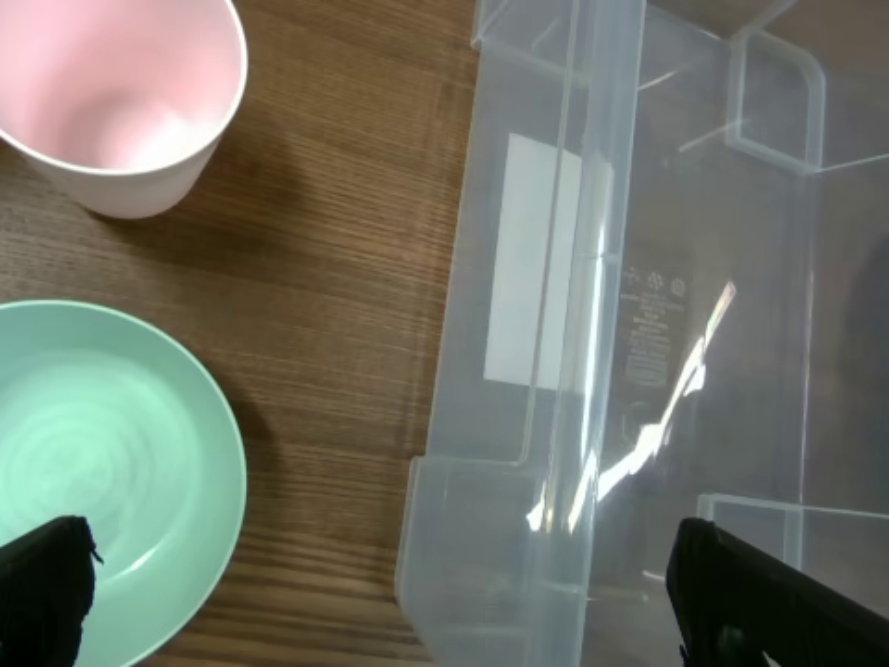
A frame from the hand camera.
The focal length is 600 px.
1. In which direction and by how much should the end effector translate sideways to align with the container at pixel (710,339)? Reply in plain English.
Close to 18.1cm to the right.
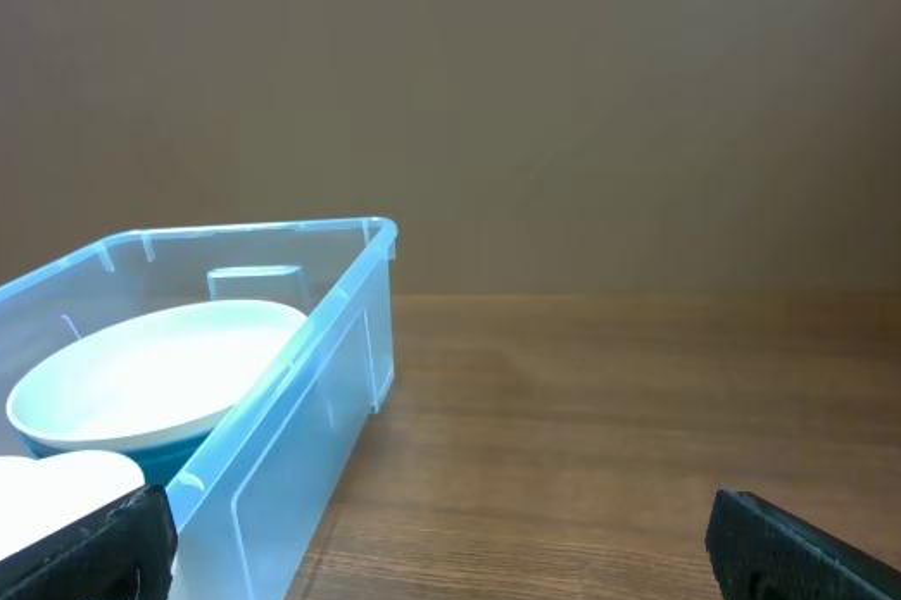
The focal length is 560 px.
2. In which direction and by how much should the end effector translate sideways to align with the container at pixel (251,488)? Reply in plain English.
Close to 8.6cm to the left.
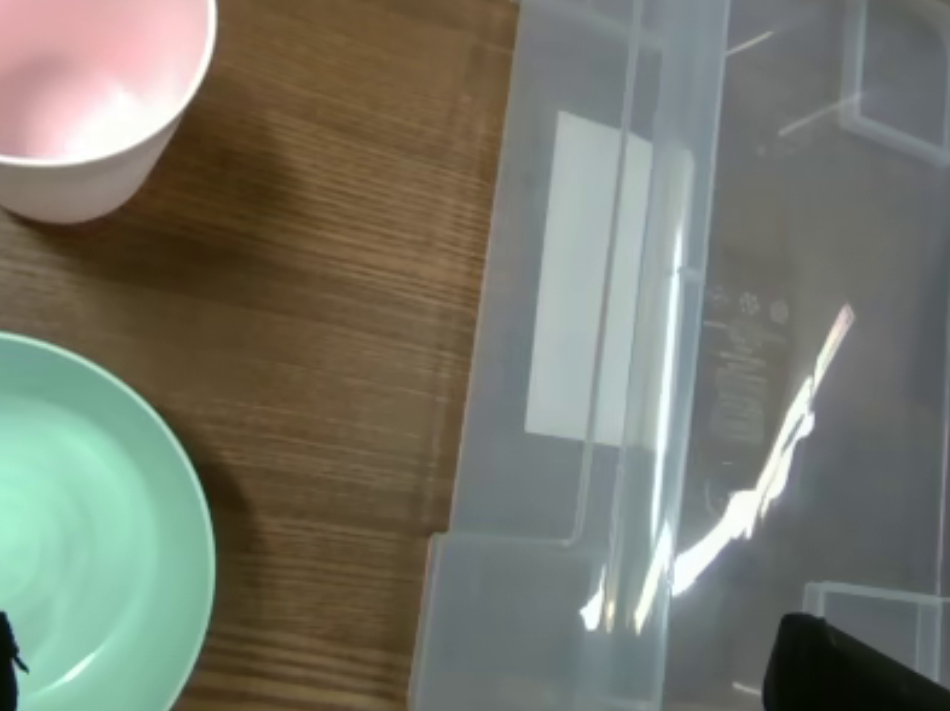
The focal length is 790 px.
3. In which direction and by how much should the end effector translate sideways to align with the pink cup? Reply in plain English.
Close to 10.9cm to the left.
